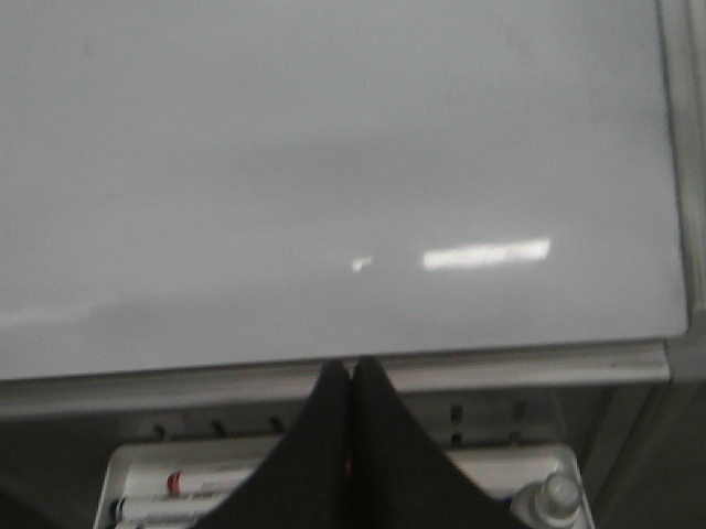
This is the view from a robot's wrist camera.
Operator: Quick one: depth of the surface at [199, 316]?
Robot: 0.248 metres
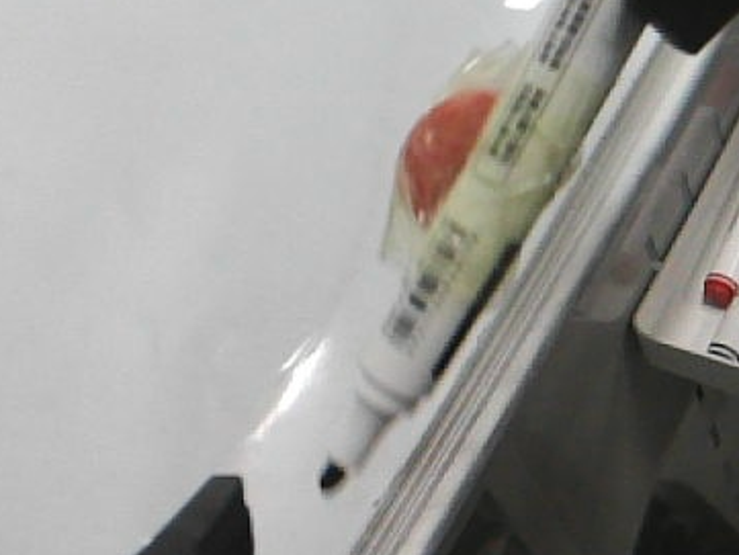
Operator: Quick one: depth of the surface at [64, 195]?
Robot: 0.274 metres
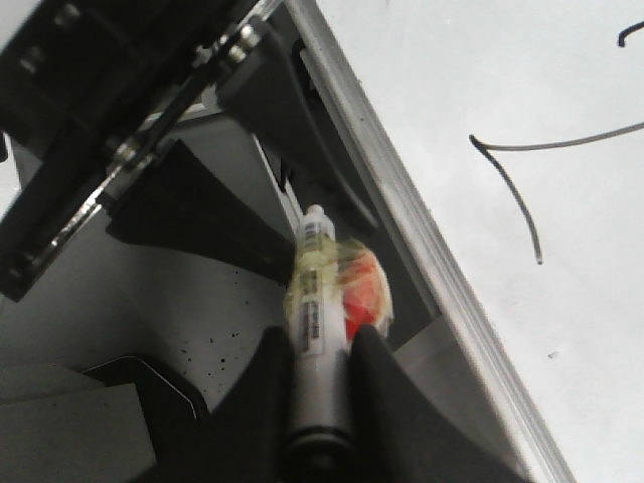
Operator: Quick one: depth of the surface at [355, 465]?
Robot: 0.112 metres
